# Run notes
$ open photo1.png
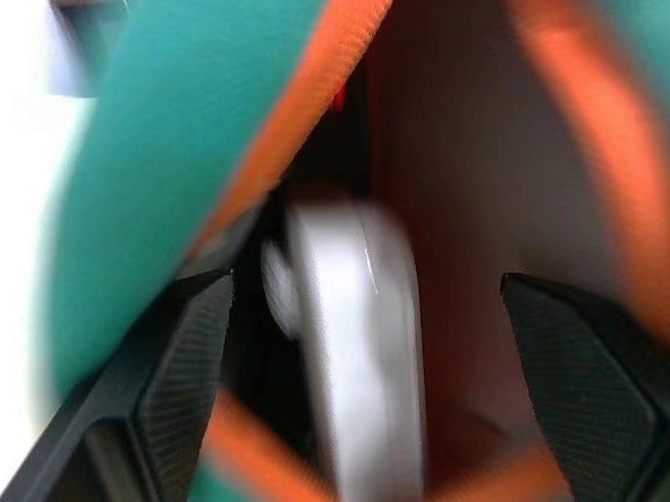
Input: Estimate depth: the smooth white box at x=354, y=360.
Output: 11.1 cm
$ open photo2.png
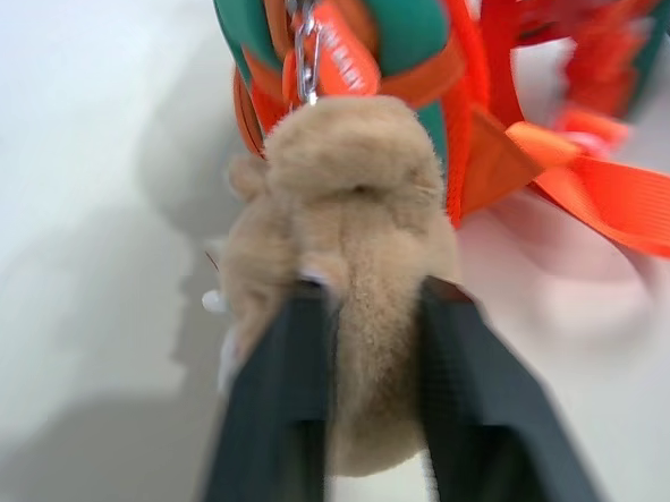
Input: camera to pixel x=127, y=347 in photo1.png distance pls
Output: 6.7 cm
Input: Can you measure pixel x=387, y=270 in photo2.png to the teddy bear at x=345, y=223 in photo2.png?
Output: 1.3 cm
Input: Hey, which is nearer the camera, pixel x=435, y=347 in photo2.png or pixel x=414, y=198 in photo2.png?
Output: pixel x=435, y=347 in photo2.png
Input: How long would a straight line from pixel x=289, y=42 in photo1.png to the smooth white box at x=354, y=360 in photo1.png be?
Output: 7.3 cm
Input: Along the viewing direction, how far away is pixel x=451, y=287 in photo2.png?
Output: 8.6 cm
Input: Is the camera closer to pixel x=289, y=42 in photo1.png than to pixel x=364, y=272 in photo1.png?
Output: yes
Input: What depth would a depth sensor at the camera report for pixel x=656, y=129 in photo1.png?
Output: 6.5 cm
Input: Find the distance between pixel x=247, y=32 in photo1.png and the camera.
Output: 6.8 cm
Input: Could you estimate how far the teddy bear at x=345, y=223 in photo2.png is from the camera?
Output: 9.0 cm
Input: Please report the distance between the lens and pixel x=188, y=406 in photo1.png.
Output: 7.1 cm
